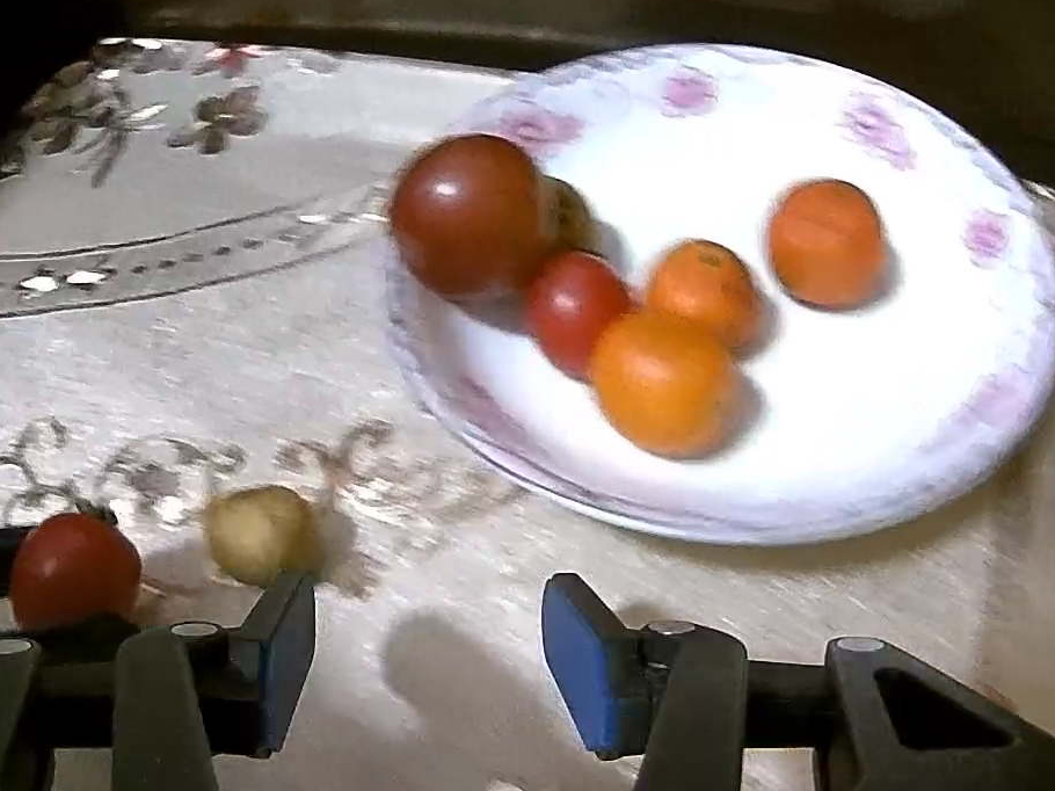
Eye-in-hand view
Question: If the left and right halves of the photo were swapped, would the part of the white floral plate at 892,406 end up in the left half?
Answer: yes

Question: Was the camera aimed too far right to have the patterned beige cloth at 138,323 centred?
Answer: yes

